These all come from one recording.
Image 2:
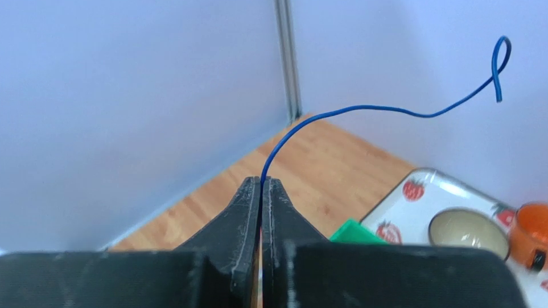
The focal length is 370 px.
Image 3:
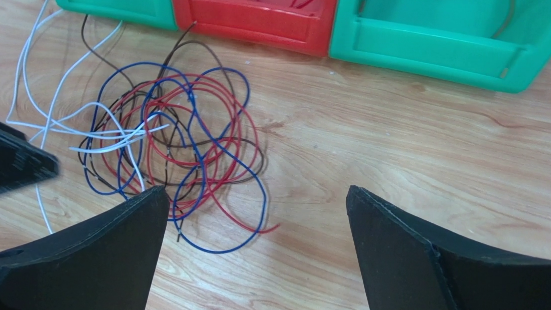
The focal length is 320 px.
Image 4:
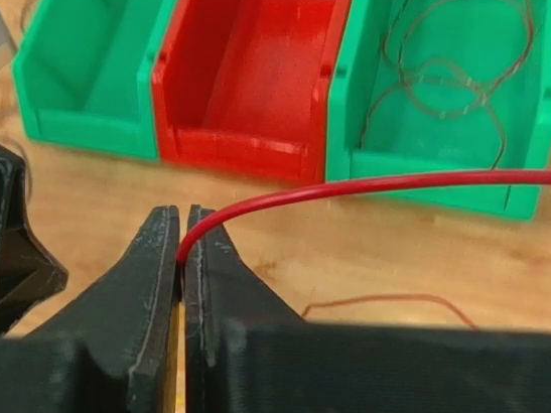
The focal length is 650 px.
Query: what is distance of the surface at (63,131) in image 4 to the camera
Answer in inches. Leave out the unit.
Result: 18.8
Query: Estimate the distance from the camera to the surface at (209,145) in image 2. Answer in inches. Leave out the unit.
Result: 38.2
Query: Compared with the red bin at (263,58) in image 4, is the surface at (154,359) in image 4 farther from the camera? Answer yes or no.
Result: no
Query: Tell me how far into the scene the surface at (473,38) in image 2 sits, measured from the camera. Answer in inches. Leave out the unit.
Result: 24.9
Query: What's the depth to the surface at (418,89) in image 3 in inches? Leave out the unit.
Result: 9.4
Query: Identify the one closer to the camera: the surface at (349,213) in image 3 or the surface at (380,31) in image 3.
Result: surface at (349,213) in image 3
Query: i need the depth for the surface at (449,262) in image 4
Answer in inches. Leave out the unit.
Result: 16.7
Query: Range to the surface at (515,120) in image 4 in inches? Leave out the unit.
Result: 17.3
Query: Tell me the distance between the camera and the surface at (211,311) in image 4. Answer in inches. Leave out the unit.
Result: 3.4
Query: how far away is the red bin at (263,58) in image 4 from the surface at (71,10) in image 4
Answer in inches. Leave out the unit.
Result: 6.3
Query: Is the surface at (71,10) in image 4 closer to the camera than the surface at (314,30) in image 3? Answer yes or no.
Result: no
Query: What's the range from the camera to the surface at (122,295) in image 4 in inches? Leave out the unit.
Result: 3.6
